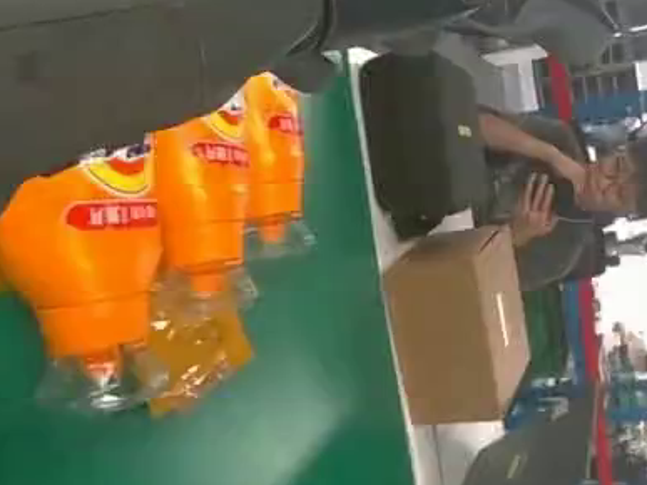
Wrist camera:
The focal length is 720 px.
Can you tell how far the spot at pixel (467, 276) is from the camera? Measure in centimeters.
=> 84.4
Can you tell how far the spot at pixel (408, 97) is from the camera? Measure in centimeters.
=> 87.9
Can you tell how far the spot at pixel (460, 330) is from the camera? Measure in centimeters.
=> 85.3
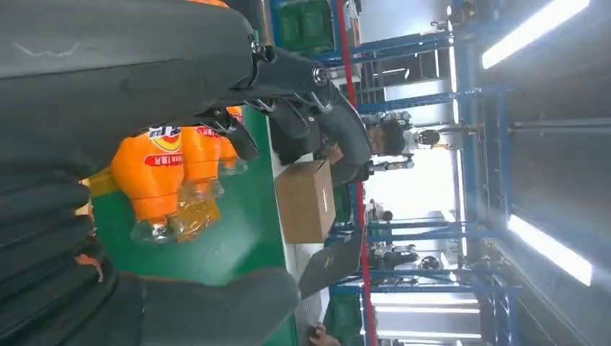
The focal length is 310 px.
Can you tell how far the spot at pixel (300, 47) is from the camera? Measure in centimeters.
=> 258.5
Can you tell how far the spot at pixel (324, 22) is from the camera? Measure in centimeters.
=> 251.2
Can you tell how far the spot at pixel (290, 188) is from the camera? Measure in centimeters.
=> 89.2
